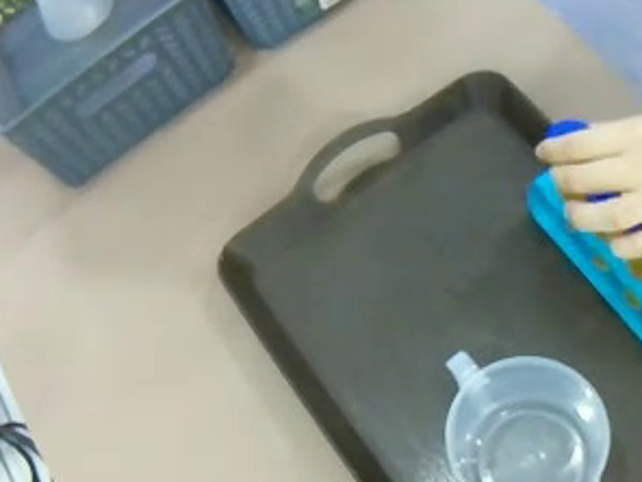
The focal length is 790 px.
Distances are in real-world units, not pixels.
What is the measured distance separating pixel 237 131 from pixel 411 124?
0.549 feet

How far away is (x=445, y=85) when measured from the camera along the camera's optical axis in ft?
2.138

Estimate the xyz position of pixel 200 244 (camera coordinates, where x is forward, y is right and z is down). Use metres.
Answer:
(0.684, -0.105, 0.002)

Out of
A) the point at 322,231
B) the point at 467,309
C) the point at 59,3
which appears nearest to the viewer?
the point at 467,309

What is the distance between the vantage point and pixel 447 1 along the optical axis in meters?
0.724

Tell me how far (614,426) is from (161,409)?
14.08 inches

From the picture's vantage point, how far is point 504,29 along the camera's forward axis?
27.33 inches

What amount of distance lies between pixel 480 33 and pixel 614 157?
11.86 inches

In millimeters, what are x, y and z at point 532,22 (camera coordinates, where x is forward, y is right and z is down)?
(689, 188, -203)

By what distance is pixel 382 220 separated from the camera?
2.101 ft

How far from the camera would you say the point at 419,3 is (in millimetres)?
732

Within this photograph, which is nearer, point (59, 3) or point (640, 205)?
point (640, 205)

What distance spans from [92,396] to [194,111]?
279 millimetres

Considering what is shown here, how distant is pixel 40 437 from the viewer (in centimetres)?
65.2

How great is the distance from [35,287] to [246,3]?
322mm

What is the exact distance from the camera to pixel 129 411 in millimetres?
638

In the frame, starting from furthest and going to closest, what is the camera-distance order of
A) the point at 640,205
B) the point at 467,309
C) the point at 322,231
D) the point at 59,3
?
the point at 59,3
the point at 322,231
the point at 467,309
the point at 640,205

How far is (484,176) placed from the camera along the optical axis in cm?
63.3

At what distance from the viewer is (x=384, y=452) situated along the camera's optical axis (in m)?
0.563

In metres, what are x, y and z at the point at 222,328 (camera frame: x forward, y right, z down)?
(0.645, -0.082, 0.071)

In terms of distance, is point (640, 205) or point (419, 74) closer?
point (640, 205)

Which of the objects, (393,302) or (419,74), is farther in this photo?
(419,74)

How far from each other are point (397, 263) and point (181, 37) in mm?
274
